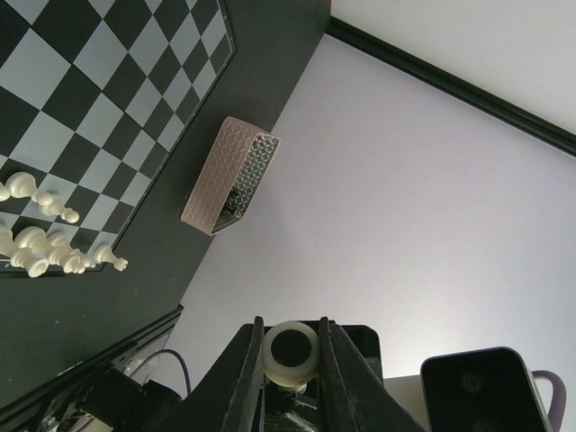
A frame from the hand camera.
**Question:** Find the distance between point (283, 332) and the camera. Round it. Tell me briefly.
**Answer:** Somewhere near 3 inches.

**Question:** Find the distance between point (135, 251) and the camera. Round it. Tell me briefly.
**Answer:** Somewhere near 17 inches.

**Question:** Find the distance between point (487, 324) and the camera. Round it. Tell me briefly.
**Answer:** Somewhere near 30 inches.

**Question:** Find the distance between point (418, 206) and the camera. Round it. Tell me briefly.
**Answer:** Somewhere near 31 inches.

**Question:** Find the distance between point (539, 310) and the camera. Round it. Tell me briefly.
**Answer:** Somewhere near 30 inches.

**Question:** Find the distance between point (327, 69) and the camera. Round it. Tell me briefly.
**Answer:** Somewhere near 32 inches.

